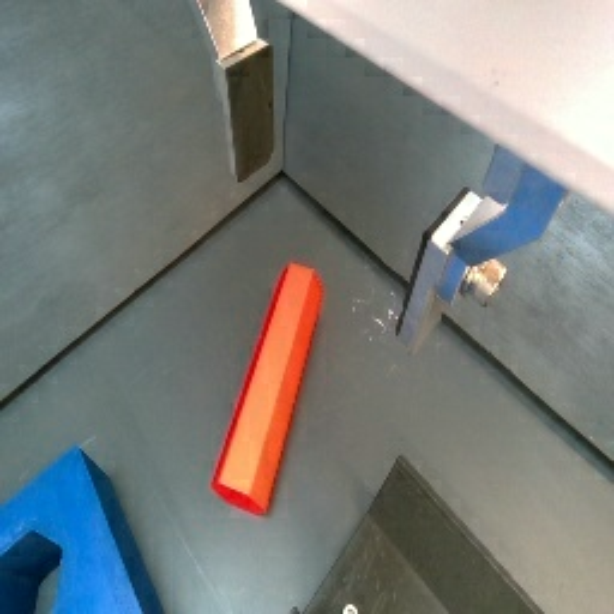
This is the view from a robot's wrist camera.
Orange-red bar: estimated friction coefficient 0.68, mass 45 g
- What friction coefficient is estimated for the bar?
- 0.68
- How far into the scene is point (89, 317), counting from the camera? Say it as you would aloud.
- thirteen inches
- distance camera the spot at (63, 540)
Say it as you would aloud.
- eight inches
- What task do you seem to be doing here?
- Perhaps picking up a loose part
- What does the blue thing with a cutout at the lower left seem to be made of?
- It seems to be made of blue plastic or painted material.
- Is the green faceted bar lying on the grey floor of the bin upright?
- The faceted bar isn't green but orange-red, and it's lying down rather than upright.
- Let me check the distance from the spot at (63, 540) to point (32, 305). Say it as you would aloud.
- six inches
